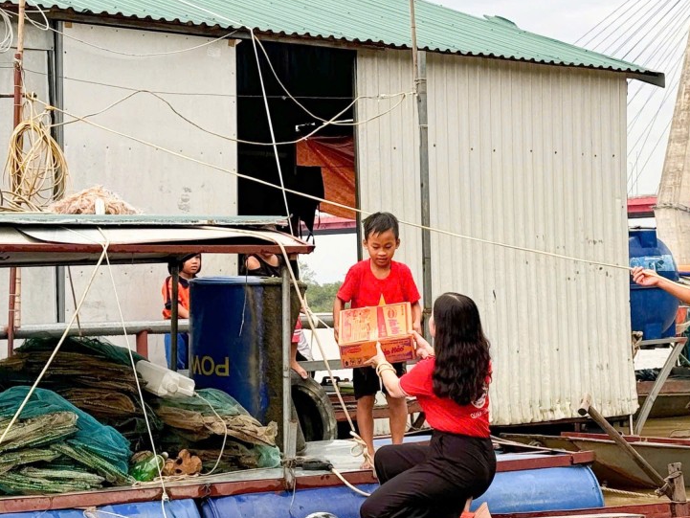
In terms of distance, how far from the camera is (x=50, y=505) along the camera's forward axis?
6.48 m

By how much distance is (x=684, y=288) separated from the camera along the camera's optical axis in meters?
6.84

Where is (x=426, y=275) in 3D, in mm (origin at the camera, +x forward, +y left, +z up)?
(10941, -732, -147)

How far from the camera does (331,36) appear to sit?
10899 mm

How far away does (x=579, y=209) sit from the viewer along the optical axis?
42.7 feet

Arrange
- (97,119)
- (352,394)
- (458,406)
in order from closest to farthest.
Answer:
1. (458,406)
2. (97,119)
3. (352,394)

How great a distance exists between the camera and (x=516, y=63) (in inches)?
493

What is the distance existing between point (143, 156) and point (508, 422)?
458 cm

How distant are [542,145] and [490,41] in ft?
4.01

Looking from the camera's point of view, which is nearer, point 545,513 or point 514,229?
point 545,513

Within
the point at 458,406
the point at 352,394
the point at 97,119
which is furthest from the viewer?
the point at 352,394

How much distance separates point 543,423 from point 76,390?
257 inches

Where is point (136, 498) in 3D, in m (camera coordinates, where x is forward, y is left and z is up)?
(6.66, 1.14, -1.31)

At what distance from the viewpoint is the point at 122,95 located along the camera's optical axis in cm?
1009

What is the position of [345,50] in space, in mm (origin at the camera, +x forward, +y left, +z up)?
(11914, -10, 2034)

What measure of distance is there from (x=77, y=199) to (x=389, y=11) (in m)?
6.59

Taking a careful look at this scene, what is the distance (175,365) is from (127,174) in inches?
92.4

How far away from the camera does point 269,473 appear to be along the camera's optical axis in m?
7.31

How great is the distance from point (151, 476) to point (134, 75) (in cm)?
423

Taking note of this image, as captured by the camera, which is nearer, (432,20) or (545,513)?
(545,513)

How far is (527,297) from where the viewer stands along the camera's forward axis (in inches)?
495

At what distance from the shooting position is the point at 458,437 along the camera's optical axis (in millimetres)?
6495

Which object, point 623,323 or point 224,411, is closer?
point 224,411
